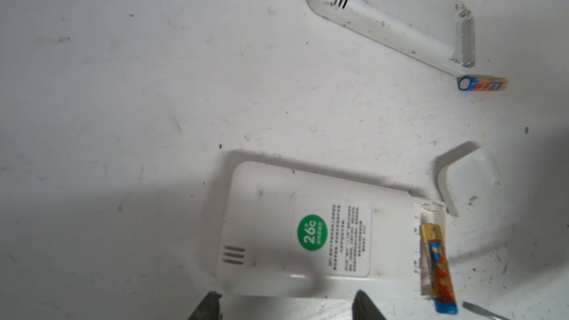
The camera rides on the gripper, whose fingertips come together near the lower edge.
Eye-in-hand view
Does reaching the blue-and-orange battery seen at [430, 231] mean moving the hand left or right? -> Right
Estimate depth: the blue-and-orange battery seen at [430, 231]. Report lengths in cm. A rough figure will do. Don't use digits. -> Thirteen centimetres
